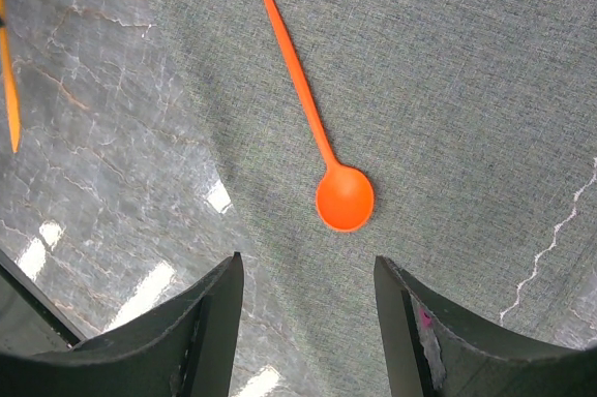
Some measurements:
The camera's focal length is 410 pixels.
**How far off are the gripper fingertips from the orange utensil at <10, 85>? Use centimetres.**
35.4 cm

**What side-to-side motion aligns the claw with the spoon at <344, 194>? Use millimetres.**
right 24 mm

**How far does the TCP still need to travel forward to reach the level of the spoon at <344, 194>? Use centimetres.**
10.9 cm

